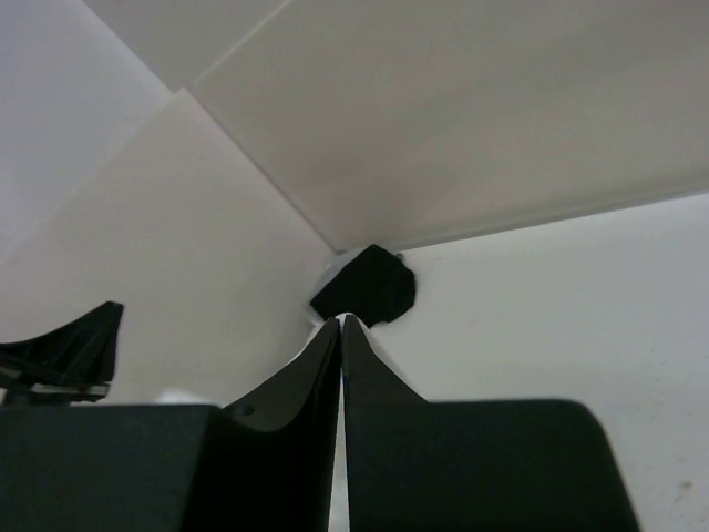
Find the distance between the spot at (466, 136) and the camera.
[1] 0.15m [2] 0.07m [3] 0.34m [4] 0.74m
[4]
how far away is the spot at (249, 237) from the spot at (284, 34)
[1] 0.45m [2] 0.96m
[1]
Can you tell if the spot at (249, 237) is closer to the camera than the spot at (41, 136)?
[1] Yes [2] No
[2]
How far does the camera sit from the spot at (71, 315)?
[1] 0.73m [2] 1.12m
[1]
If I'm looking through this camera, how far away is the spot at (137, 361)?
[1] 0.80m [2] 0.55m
[1]
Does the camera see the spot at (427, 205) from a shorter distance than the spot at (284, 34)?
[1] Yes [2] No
[2]
